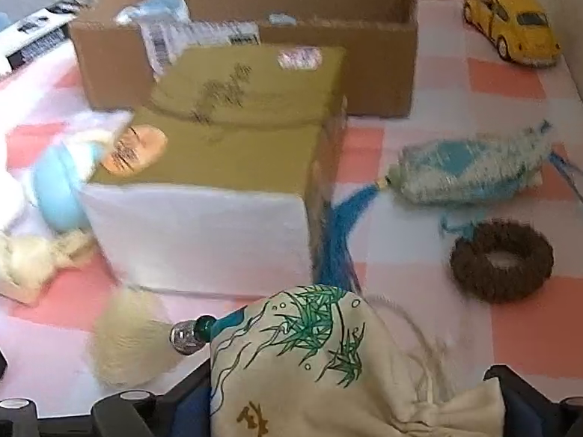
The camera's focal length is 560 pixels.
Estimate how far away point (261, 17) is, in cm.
42.7
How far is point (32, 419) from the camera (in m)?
0.079
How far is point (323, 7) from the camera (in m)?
0.416
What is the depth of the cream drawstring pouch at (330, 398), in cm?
11.8
